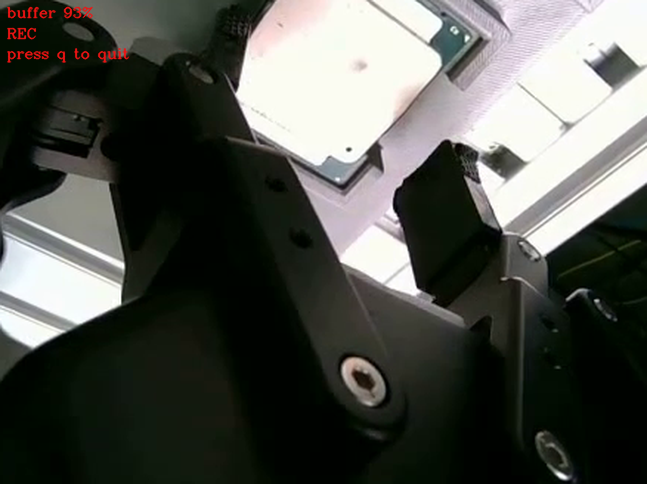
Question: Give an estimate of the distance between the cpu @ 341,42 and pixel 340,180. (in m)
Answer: 0.042 m

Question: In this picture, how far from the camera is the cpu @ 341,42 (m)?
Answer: 0.146 m

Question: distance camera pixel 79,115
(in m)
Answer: 0.103 m

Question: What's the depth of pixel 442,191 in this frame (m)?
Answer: 0.152 m

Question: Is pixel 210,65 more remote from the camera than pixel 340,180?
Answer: No

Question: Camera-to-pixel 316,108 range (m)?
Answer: 0.157 m

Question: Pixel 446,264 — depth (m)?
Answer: 0.139 m

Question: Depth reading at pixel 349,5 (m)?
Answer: 0.139 m

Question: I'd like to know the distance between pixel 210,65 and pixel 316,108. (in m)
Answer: 0.045 m

